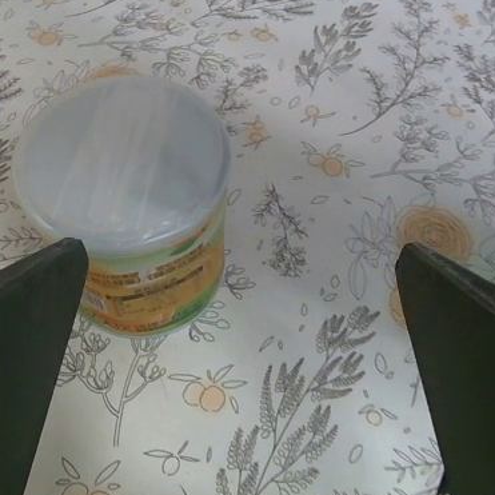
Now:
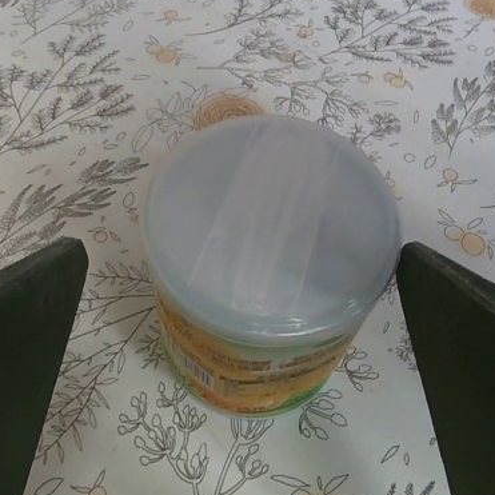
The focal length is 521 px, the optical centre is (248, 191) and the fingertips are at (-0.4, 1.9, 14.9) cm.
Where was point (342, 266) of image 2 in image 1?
[183, 185]
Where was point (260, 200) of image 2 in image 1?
[110, 143]
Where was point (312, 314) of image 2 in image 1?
[157, 224]
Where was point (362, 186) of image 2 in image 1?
[197, 120]
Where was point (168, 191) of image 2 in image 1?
[34, 149]
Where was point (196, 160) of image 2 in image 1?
[53, 119]
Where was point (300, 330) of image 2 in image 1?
[150, 238]
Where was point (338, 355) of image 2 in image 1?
[205, 266]
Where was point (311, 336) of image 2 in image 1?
[161, 242]
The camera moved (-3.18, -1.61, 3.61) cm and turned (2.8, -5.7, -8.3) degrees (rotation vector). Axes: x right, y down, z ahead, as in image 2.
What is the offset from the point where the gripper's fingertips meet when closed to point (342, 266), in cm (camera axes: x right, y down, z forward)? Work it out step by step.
In image 1: (183, 185)
Lens distortion: small
Corrected for the turn = (183, 185) rotated by (-2.8, 5.7, 8.3) degrees = (235, 205)
Shift in x = 235 - 342 = -107 px
Pixels from centre = 235 - 248 = -13 px
Depth = (focal length * move right - pixels from centre * move ahead) / shift = (521 * (-3.18) - (-13) * 3.61) / (-107) = (-1656.78 - (-46.93)) / (-107) = -1609.85 / (-107) = 15.0 cm
Right of the camera = (x - centre x) * depth / focal length = (342 - 248) * 15.0 / 521 = 2.7 cm
Down from the camera = (y - centre y) * depth / focal length = (266 - 191) * 15.0 / 521 = 2.2 cm
Offset = (right, down, depth) - fingertips = (2.7, 2.2, 15.0) - (-0.4, 1.9, 14.9) = (3.1, 0.3, 0.1) cm
Between the fingers? maybe
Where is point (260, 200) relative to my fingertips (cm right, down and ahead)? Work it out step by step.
In image 1: (110, 143)
Lens distortion: small
Corrected for the turn = (110, 143) rotated by (-2.8, 5.7, 8.3) degrees = (171, 154)
Shift in x = 171 - 260 = -89 px
Pixels from centre = 171 - 248 = -77 px
Depth = (focal length * move right - pixels from centre * move ahead) / shift = (521 * (-3.18) - (-77) * 3.61) / (-89) = (-1656.78 - (-277.97)) / (-89) = -1378.81 / (-89) = 15.5 cm
Right of the camera = (x - centre x) * depth / focal length = (260 - 248) * 15.5 / 521 = 0.4 cm
Down from the camera = (y - centre y) * depth / focal length = (200 - 191) * 15.5 / 521 = 0.3 cm
Offset = (right, down, depth) - fingertips = (0.4, 0.3, 15.5) - (-0.4, 1.9, 14.9) = (0.8, -1.6, 0.6) cm
Between the fingers? no
